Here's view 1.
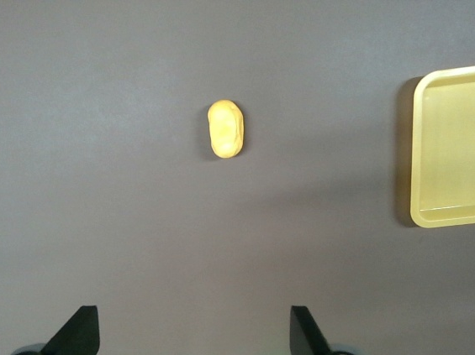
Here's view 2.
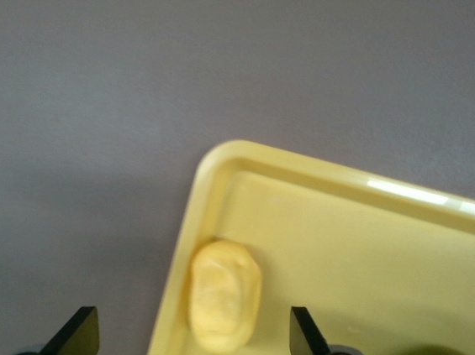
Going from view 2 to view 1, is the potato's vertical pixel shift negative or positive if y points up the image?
Positive
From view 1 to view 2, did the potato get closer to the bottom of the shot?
Yes
